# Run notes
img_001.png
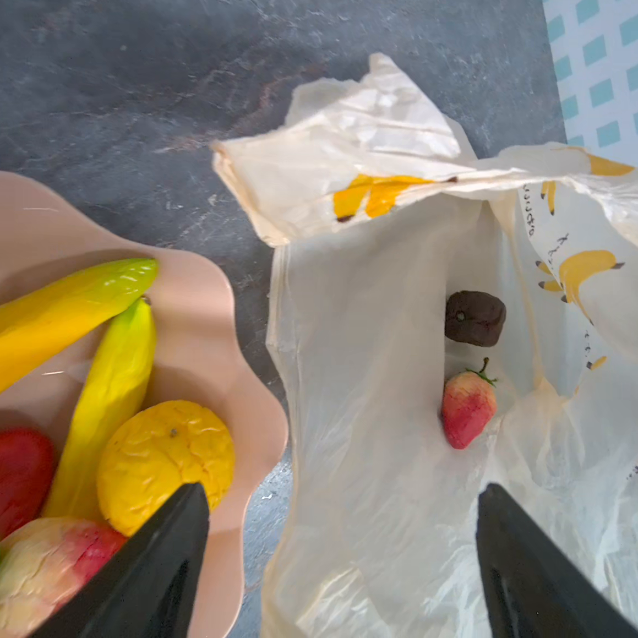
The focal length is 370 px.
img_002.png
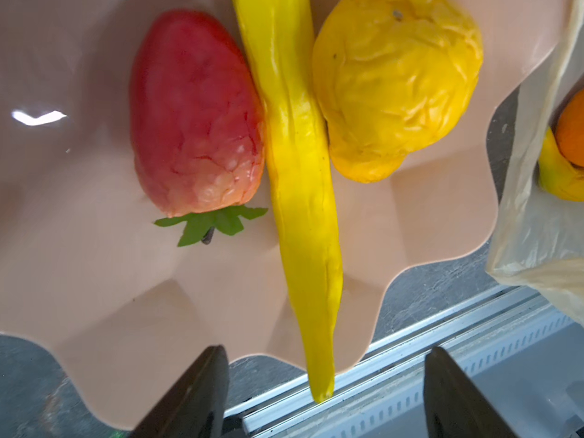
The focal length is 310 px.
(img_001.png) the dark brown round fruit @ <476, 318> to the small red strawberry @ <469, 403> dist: 0.08m
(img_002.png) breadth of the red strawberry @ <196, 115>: 0.05m
